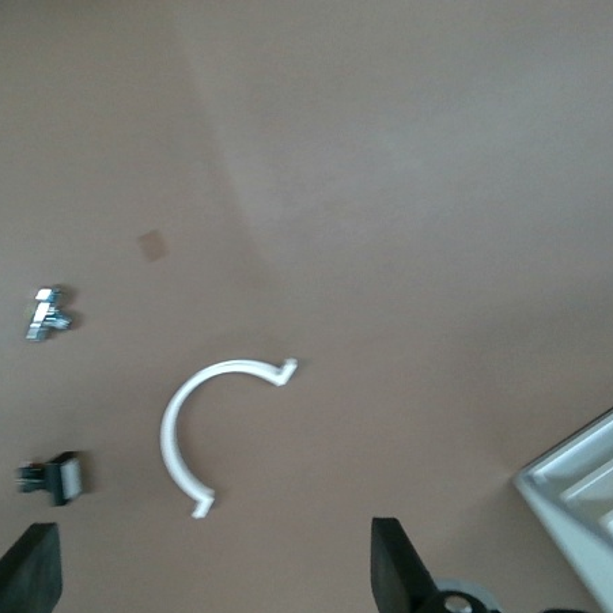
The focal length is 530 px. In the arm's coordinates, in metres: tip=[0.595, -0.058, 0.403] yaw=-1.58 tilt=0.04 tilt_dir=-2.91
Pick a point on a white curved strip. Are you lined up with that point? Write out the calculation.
White curved strip: pixel (276, 374)
Spot straight below the gripper: (238, 341)
Gap right in the image ≈ 0.039 m
Gap up in the image ≈ -0.035 m
Image right, in the arm's axes = (cos(yaw), sin(yaw)) = (cos(-1.58), sin(-1.58)) = (-0.009, -1.000)
Image up, in the arm's axes = (-sin(yaw), cos(yaw)) = (1.000, -0.009)
Move = gap right × image right + gap up × image up = 0.039 × (-0.009, -1.000) + (-0.035) × (1.000, -0.009) = (-0.035, -0.039) m
Goal = tip + move = (0.595, -0.058) + (-0.035, -0.039) = (0.560, -0.097) m
Distance to move = √((-0.035)² + (-0.039)²) = 0.052 m
Lined up (within 0.02 m)? 0.052 ≥ 0.02, so no
